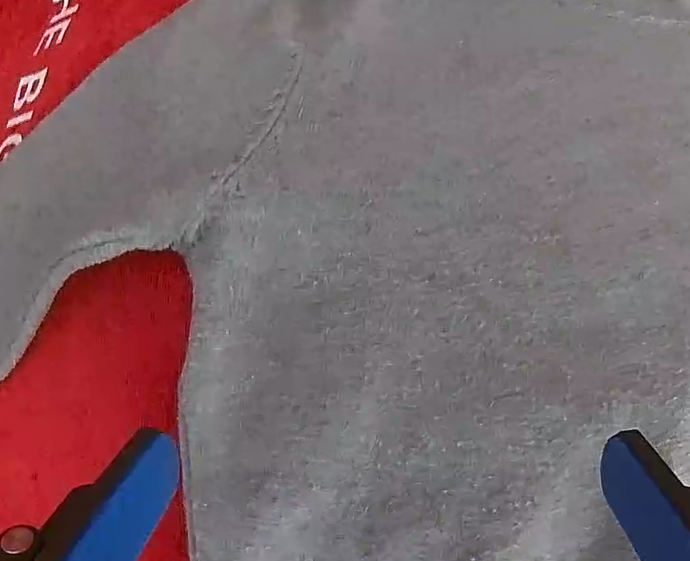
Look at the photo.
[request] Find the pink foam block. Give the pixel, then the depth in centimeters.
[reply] No pink foam block in this image
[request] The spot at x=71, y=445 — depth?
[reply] 23.5 centimeters
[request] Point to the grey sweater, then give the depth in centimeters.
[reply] x=547, y=251, 19.2 centimeters
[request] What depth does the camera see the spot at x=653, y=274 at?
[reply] 18.3 centimeters
